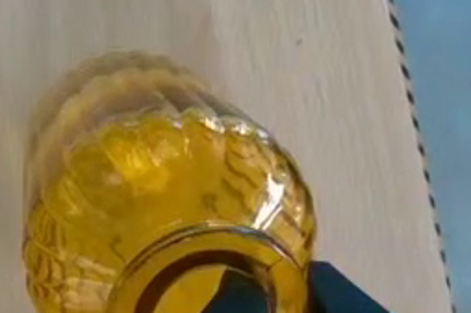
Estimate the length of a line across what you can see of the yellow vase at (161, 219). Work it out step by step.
True size ≈ 5.6 cm
Opposite edges: (26, 215), (313, 225)
Size in the image = √((313 − 26)² + (225 − 215)²) = 287 px
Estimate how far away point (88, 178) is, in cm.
10.9
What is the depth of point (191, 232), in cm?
10.1
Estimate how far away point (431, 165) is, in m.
1.44
